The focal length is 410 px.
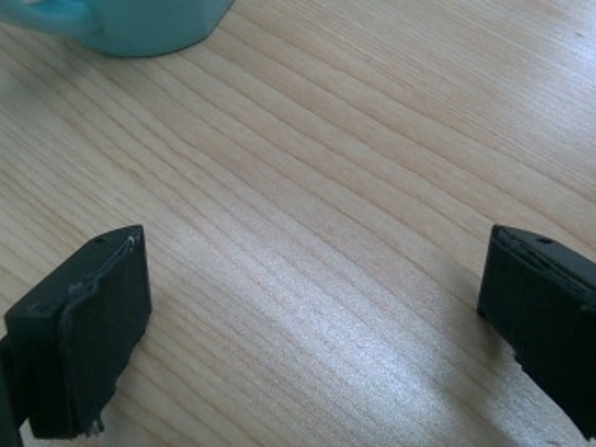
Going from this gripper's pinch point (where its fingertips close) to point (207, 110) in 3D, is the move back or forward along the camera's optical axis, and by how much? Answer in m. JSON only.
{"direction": "forward", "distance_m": 0.019}

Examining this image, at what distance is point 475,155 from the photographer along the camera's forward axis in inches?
4.97

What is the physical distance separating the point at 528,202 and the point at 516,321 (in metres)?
0.053

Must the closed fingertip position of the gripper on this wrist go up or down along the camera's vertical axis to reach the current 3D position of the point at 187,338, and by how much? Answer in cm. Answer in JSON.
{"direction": "down", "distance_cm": 2.2}

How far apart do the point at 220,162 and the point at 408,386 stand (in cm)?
7.9

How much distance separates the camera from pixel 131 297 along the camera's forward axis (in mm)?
78

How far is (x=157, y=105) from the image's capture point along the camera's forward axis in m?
0.132

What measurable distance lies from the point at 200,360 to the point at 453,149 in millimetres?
96

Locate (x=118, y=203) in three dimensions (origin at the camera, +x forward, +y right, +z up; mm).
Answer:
(114, -52, 6)

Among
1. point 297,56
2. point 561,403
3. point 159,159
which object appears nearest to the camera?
point 561,403

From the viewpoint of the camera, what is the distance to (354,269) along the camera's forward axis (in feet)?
0.353

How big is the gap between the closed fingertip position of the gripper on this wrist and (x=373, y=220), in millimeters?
19

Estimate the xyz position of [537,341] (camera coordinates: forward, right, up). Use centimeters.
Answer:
(7.4, 4.3, -2.1)

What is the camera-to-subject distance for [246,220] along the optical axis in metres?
0.113

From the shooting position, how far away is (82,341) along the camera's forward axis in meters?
0.061

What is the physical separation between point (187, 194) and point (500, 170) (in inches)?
3.67

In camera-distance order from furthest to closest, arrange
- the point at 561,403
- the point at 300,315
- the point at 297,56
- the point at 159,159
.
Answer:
the point at 297,56 → the point at 159,159 → the point at 300,315 → the point at 561,403

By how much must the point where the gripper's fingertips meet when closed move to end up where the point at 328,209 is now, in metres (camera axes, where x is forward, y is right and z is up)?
(0.003, 0.005, 0.010)

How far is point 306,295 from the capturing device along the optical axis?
10.4 centimetres

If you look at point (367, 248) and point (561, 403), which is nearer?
point (561, 403)

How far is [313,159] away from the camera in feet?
0.406

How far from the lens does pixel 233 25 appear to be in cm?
15.3

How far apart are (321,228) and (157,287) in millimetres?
46

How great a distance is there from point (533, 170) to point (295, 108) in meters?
0.075

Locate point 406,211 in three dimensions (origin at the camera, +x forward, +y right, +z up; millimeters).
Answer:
(116, 31, 3)

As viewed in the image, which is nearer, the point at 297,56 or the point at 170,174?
the point at 170,174
